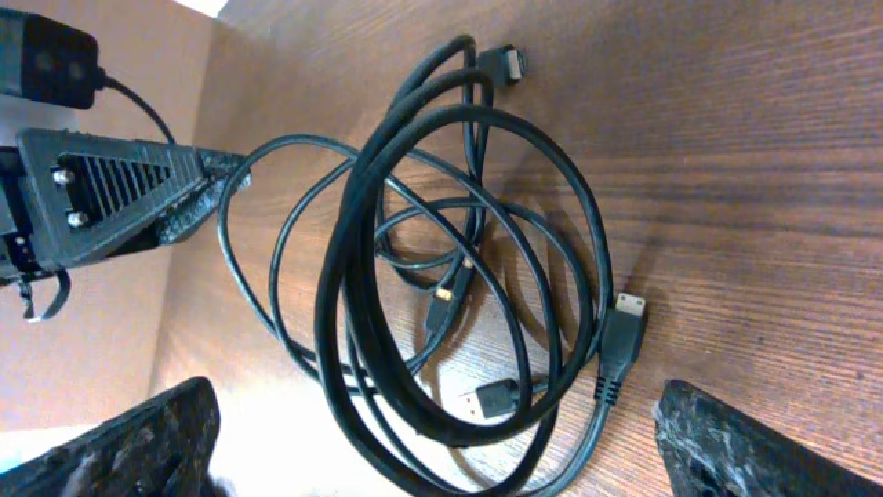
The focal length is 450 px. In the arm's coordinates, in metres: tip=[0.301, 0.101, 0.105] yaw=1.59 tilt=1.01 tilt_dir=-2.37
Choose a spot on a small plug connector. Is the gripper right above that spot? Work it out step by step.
Small plug connector: pixel (627, 318)
Going straight down, the gripper lands at: (663, 387)
Offset right in the picture ≈ -0.007 m
Offset up in the picture ≈ 0.027 m
Picture right, in the arm's axes = (cos(yaw), sin(yaw)) = (cos(1.59), sin(1.59)) = (-0.019, 1.000)
Picture up, in the arm's axes = (-sin(yaw), cos(yaw)) = (-1.000, -0.019)
Move = offset right · picture right + offset up · picture up = -0.007 · (-0.019, 1.000) + 0.027 · (-1.000, -0.019) = (-0.027, -0.008) m
New position = tip + move = (0.301, 0.101) + (-0.027, -0.008) = (0.274, 0.093) m
Distance to move = √((-0.027)² + (-0.008)²) = 0.028 m
Lined up (within 0.02 m)? 0.028 ≥ 0.02, so no
